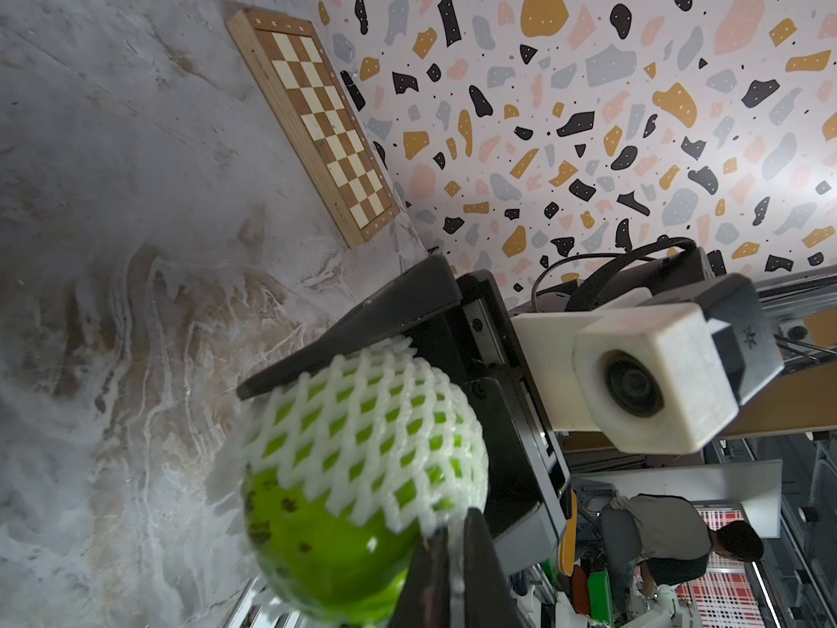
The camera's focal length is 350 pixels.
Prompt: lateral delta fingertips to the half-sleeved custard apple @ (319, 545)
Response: left by 3.6 centimetres

